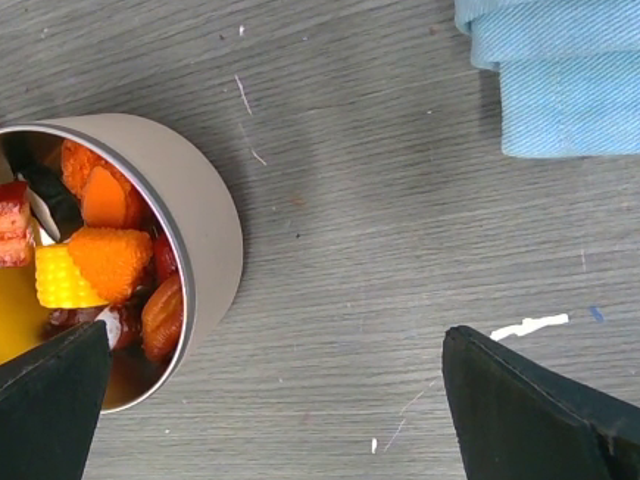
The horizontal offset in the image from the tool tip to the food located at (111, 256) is 6.6 centimetres left.
